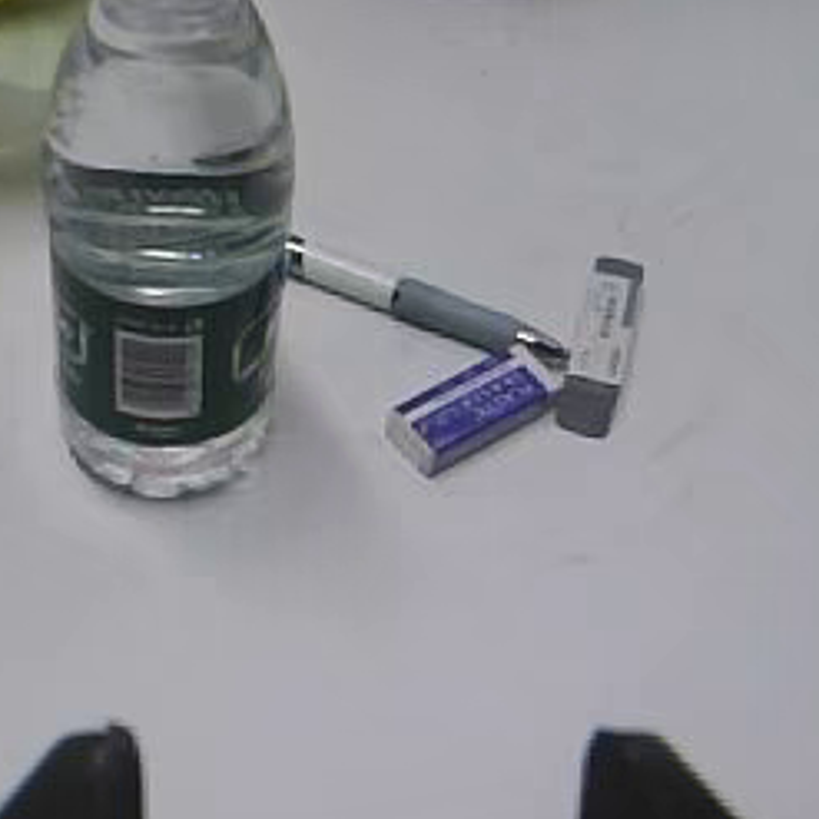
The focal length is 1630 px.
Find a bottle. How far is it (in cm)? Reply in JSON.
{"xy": [170, 121], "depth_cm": 35.0}
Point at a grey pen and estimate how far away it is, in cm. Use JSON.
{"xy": [412, 303], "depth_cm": 48.5}
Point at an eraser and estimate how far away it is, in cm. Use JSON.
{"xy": [489, 402], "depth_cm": 45.9}
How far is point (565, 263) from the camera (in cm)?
51.2
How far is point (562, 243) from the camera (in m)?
0.52
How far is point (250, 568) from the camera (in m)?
0.43
